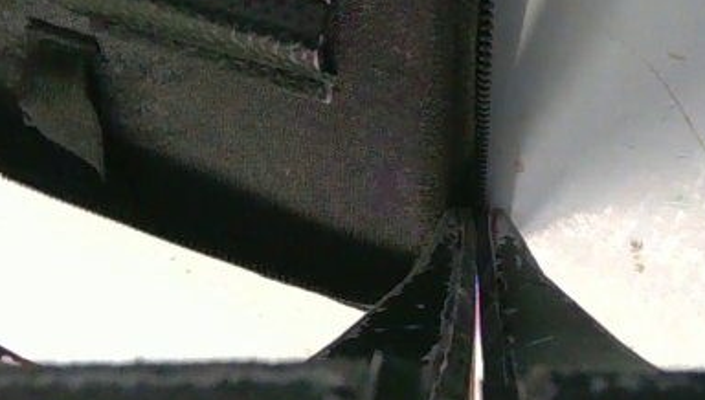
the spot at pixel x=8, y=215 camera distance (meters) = 0.253
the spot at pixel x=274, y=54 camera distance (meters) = 0.131
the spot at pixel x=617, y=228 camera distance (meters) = 0.134
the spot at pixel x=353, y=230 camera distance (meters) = 0.158
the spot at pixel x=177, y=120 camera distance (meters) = 0.159
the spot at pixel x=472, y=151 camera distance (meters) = 0.129
